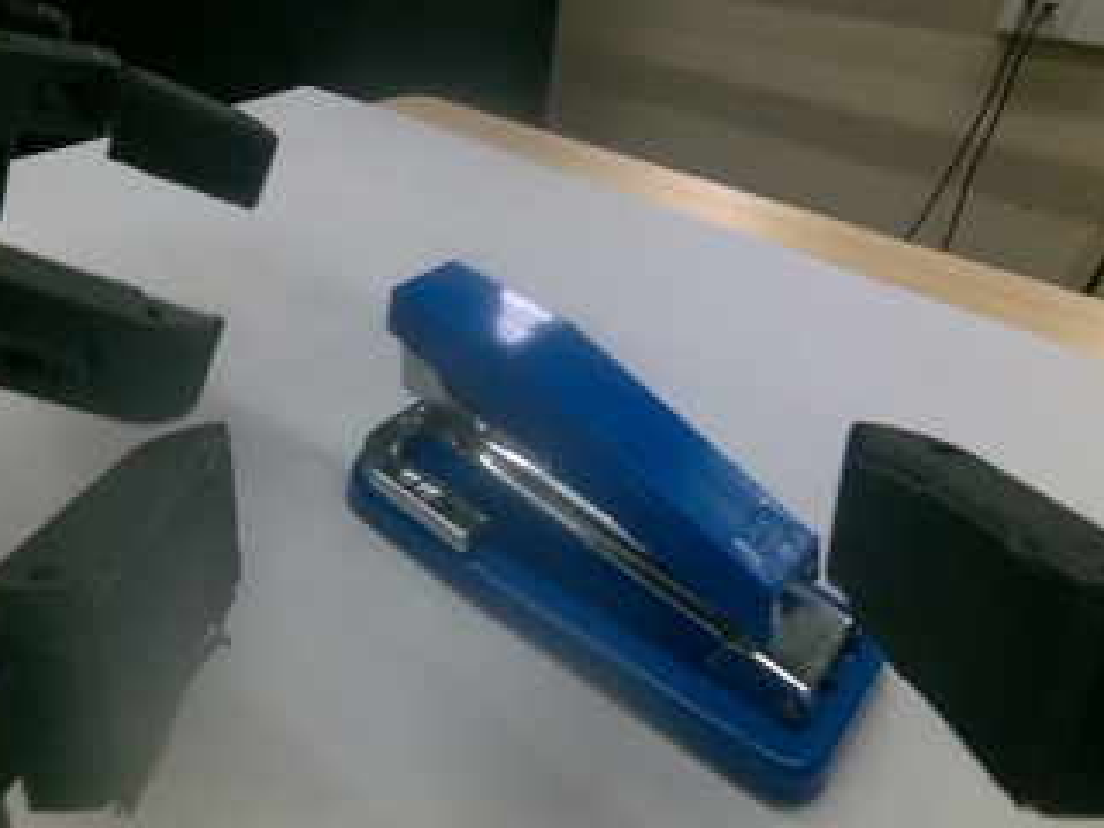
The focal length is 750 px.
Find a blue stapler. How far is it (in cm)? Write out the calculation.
Location: (539, 481)
Edges: (407, 380), (859, 708)
Apparent span = √((859 - 407)² + (708 - 380)²) = 558 px
Actual span ≈ 12.6 cm
Depth = focal length · actual span / apparent span = 750 · 12.6 / 558 = 16.9 cm
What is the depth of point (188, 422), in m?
0.237
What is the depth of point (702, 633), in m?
0.155
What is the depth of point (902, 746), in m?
0.154
